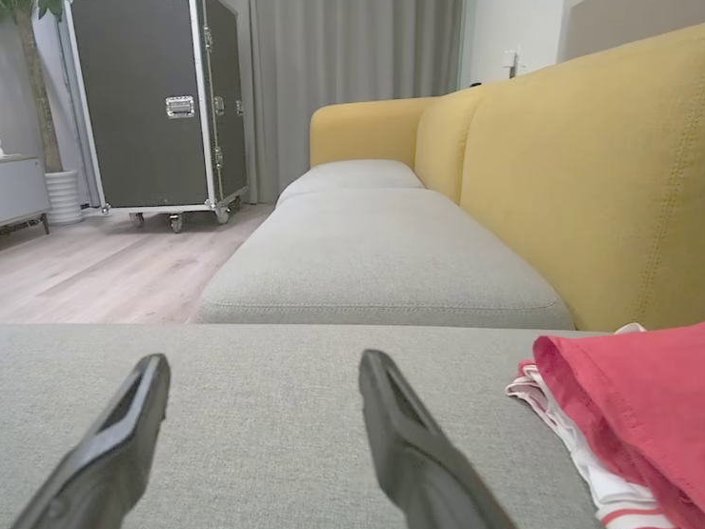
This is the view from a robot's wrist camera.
- I'm checking: the surface at column 175, row 261 further than 5.1 m from the camera?
A) Yes
B) No
- B
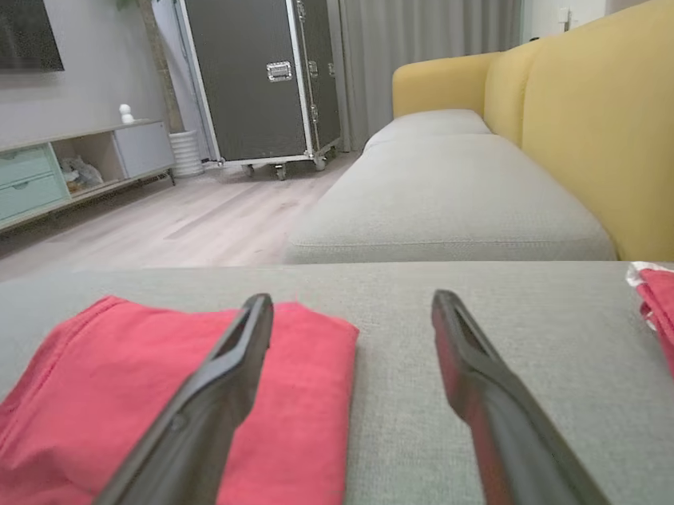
- I'm checking: the surface at column 58, row 400 further than 0.4 m from the camera?
A) No
B) Yes
- A
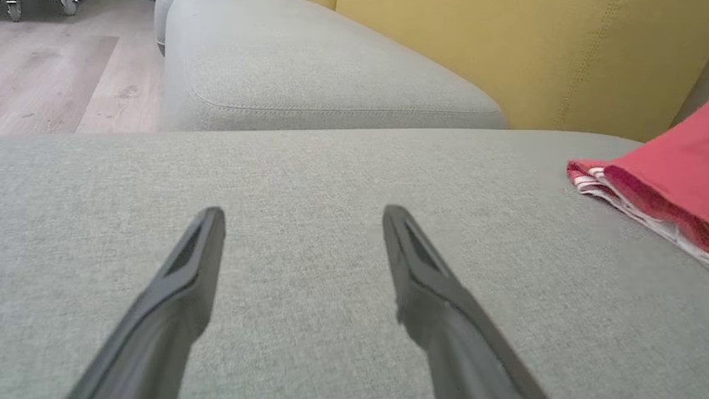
- I'm checking: the surface at column 302, row 93 further than 1.2 m from the camera?
A) Yes
B) No
- B
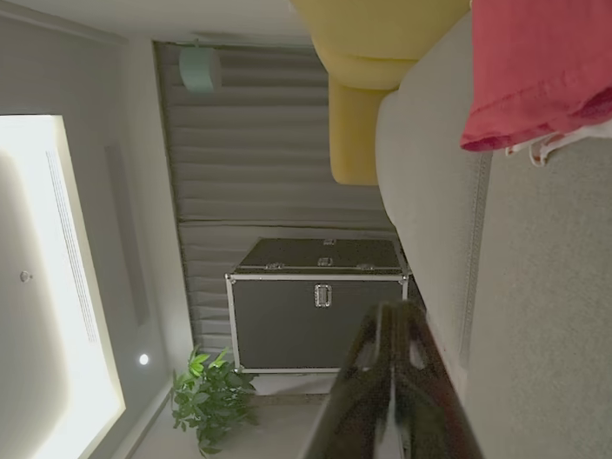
- I'm checking: the surface at column 40, row 329 further than 2 m from the camera?
A) No
B) Yes
- B
